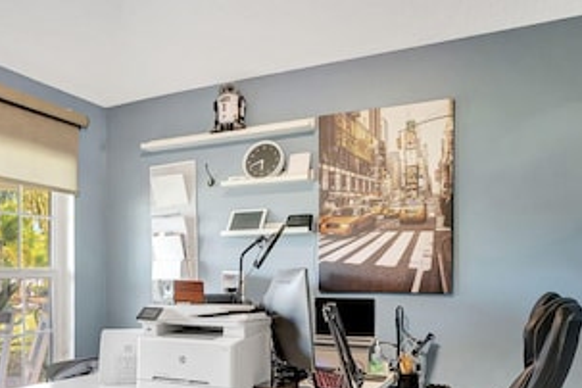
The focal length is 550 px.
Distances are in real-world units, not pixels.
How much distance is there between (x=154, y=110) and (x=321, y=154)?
1248mm

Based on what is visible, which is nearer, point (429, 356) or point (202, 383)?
point (202, 383)

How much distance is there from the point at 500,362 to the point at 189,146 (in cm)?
216

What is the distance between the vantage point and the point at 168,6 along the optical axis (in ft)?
8.72

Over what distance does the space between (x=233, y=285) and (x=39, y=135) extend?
1.48m

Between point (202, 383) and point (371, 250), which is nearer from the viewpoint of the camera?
point (202, 383)

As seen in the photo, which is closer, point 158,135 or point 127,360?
point 127,360

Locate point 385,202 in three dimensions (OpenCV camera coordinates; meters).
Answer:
(0.47, 0.06, 3.08)

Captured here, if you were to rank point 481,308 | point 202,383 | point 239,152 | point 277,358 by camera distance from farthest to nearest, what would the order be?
point 239,152, point 481,308, point 277,358, point 202,383

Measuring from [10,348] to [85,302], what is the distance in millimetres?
619

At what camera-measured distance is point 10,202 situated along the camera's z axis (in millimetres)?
3080

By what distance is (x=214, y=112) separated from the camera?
11.6ft

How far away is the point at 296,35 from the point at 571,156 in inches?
55.7

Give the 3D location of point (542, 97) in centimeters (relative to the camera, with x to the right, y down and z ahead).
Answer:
(115, -43, 293)

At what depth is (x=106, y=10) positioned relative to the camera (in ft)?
8.69

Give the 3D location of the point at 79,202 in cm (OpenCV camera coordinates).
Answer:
(-142, 5, 352)

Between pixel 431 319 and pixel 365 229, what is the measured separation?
1.90 ft

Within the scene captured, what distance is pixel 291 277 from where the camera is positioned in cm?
203

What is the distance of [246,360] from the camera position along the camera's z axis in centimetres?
183

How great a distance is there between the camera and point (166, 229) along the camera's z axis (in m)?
3.54

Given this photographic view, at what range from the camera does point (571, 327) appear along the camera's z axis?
6.15 ft

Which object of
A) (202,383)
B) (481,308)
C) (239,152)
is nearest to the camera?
(202,383)

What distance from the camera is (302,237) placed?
3.26 m
